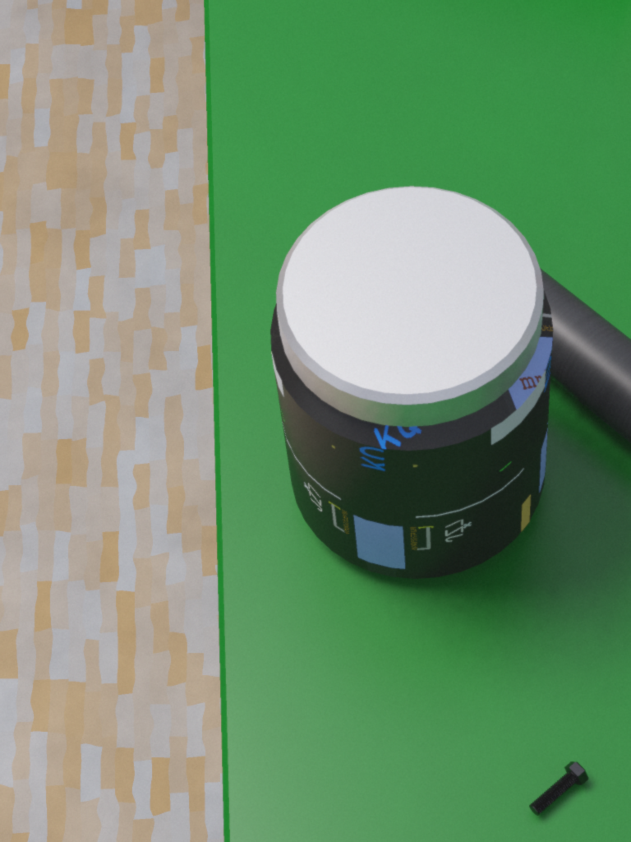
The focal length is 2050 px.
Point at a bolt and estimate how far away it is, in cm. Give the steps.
Pixel: (560, 787)
Endpoints: (532, 811), (583, 767)
Apparent span = √((583 − 532)² + (811 − 767)²) = 67 px
Physical span ≈ 1.9 cm
Depth = focal length × physical span ÷ apparent span = 2050 × 1.9 ÷ 67 = 58.1 cm
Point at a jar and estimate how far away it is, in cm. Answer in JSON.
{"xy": [413, 380], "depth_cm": 53.8}
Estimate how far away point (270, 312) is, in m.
0.675
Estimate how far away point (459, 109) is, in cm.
71.6
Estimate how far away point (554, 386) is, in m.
0.653
